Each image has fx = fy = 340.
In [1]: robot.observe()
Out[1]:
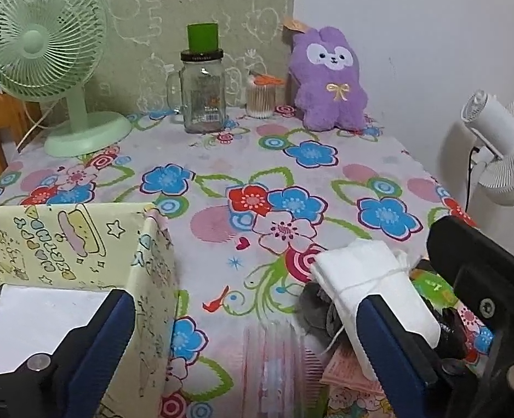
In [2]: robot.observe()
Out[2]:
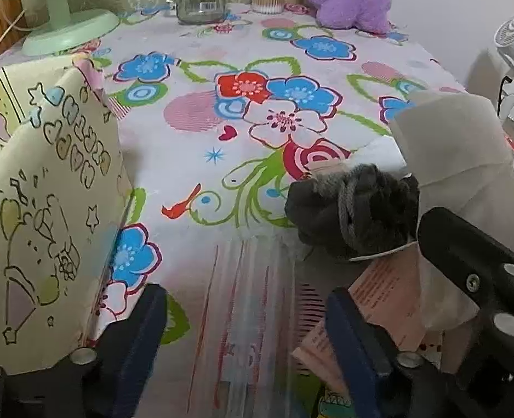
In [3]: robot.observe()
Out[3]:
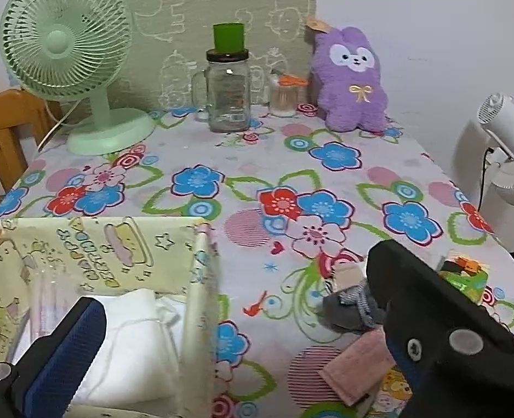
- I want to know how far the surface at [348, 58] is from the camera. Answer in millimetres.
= 568
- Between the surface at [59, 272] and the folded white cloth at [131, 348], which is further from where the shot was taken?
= surface at [59, 272]
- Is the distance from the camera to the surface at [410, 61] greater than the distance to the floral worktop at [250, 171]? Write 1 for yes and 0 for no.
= 1
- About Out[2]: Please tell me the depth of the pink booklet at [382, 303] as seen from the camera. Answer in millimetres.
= 130
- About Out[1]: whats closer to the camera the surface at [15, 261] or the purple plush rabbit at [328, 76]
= surface at [15, 261]
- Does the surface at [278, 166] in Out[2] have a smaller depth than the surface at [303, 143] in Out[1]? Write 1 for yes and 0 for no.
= 1
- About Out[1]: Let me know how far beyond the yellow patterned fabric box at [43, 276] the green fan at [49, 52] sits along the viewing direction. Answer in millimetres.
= 122
